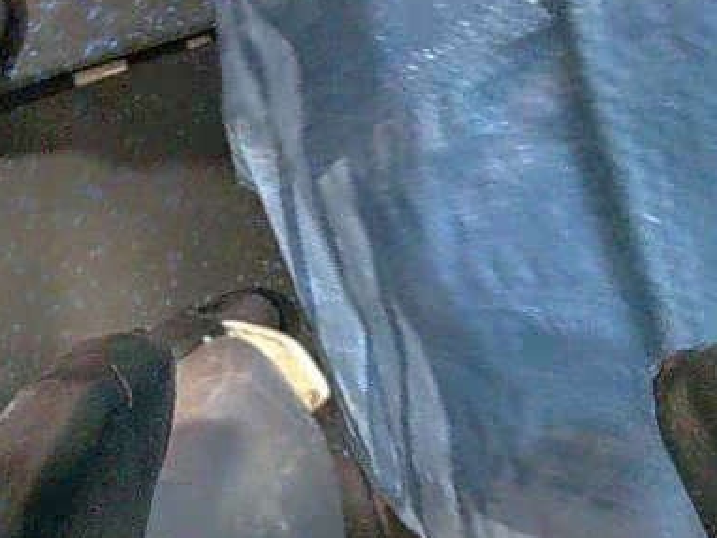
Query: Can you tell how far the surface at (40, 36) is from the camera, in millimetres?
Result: Approximately 596mm.
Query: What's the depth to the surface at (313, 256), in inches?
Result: Somewhere near 14.3in.
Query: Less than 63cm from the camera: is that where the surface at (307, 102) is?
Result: yep
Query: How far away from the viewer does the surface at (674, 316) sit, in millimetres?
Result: That's 145mm.
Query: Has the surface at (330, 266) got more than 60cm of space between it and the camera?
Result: nope
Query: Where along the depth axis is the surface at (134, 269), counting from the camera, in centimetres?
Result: Roughly 62.0cm from the viewpoint.
